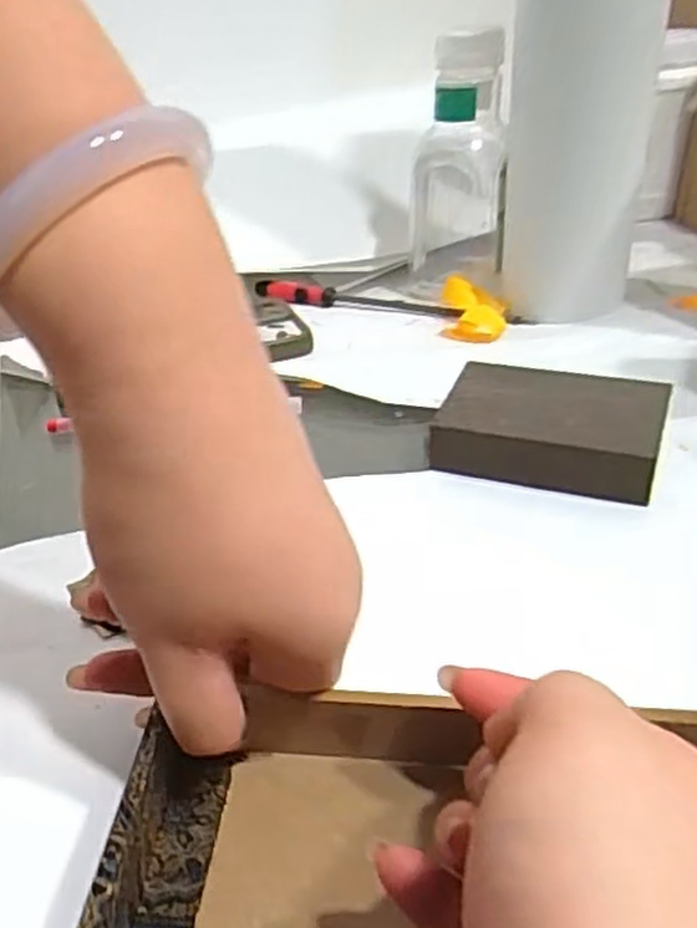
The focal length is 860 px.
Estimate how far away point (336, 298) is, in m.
0.593
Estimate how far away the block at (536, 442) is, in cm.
41.4
